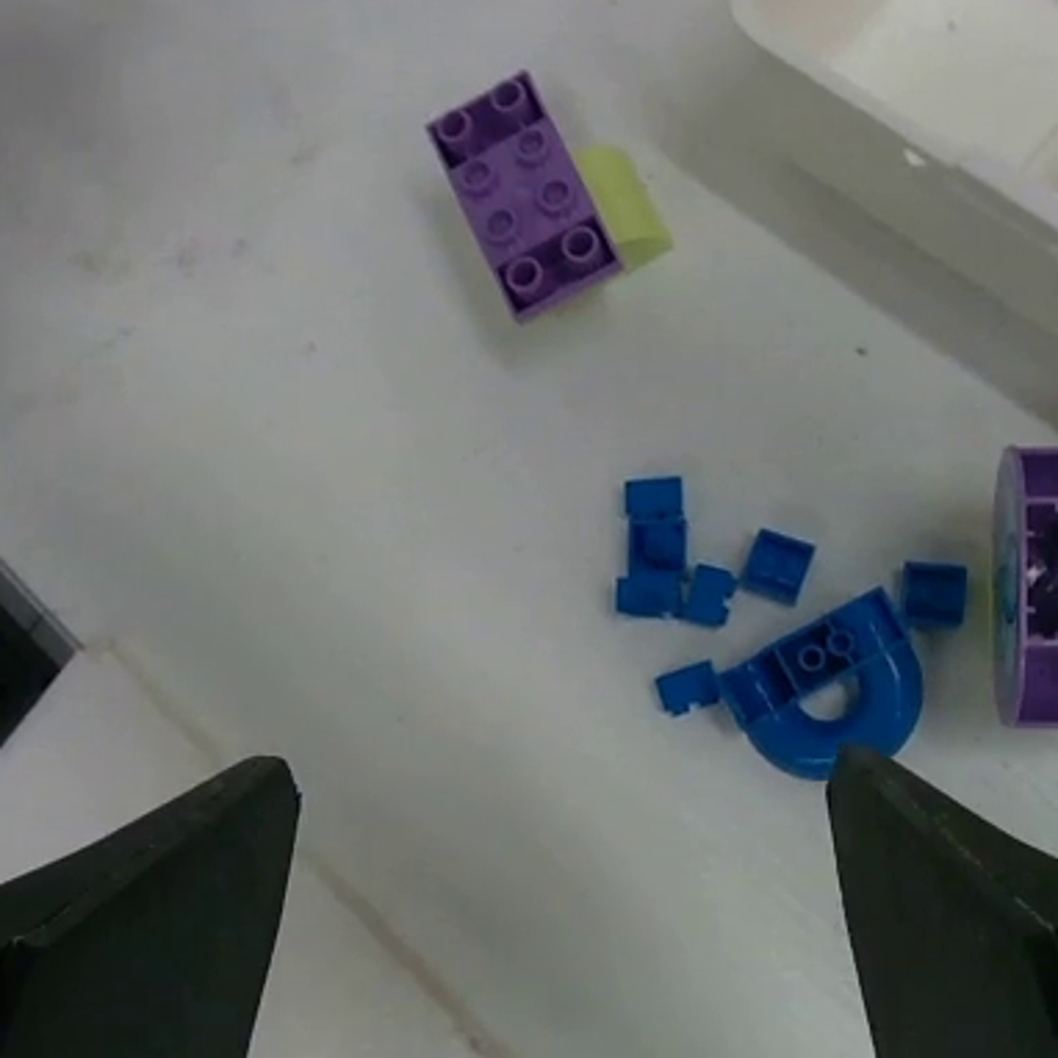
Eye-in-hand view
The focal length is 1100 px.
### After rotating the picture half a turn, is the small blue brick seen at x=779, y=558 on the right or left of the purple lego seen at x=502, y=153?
Left.

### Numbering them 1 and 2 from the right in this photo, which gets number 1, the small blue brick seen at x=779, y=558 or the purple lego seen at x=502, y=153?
The small blue brick.

